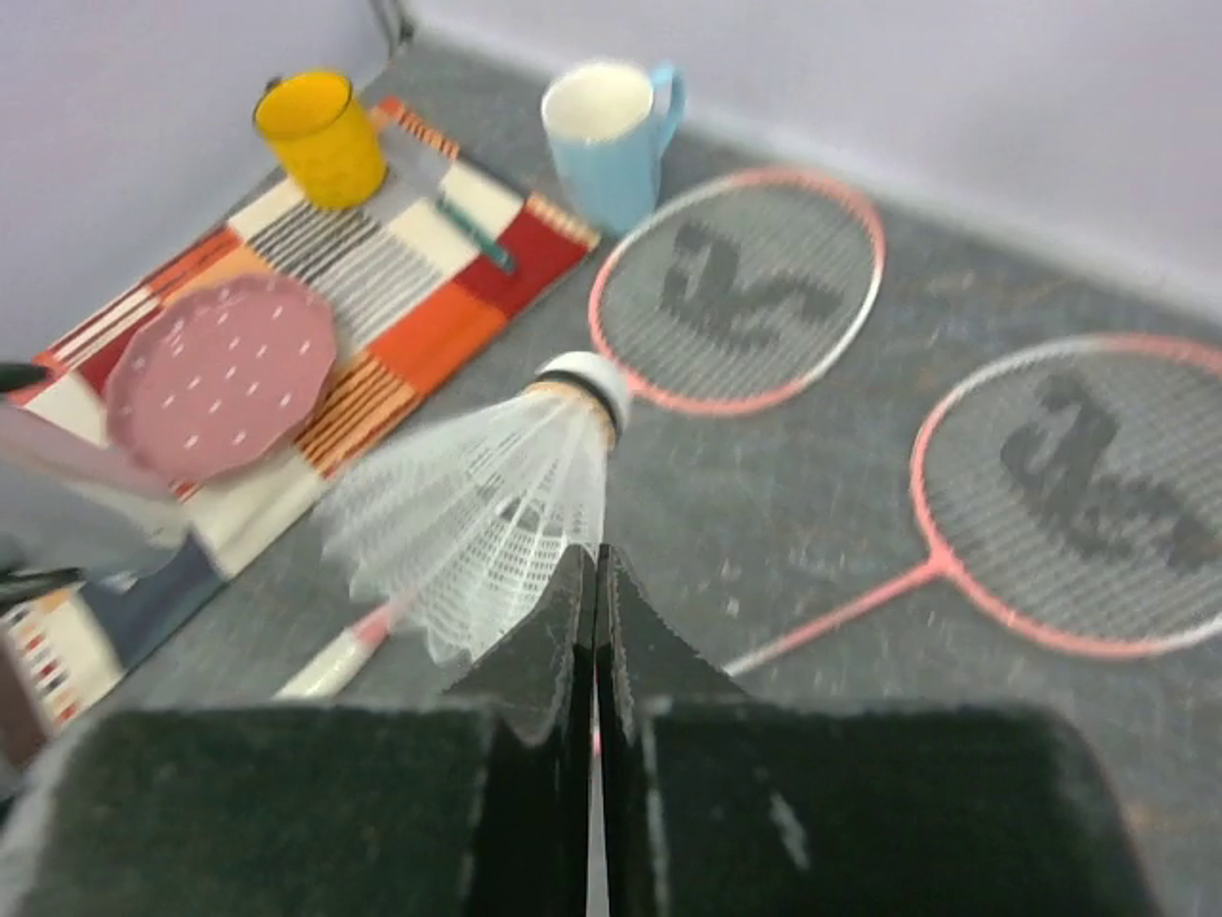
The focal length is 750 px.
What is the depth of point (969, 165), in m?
0.559
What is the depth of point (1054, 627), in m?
0.424
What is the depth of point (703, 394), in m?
0.531
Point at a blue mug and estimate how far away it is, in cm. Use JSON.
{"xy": [596, 106], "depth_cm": 56.2}
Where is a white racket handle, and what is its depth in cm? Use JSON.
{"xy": [337, 663], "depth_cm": 46.2}
